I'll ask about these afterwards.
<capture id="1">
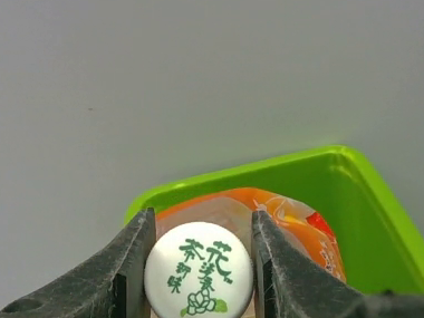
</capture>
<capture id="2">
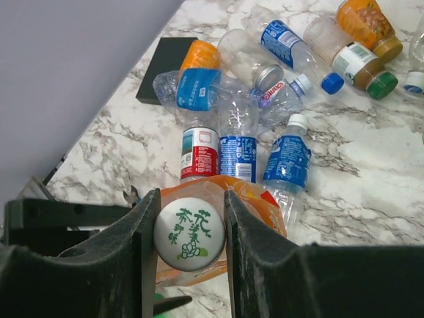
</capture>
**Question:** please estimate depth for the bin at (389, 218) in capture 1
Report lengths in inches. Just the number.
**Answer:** 16.3

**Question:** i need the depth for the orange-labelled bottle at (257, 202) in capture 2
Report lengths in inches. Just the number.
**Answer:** 7.7

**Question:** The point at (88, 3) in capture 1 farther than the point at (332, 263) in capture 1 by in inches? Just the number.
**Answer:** 11.6

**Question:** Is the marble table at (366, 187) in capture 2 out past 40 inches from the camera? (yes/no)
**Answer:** No.

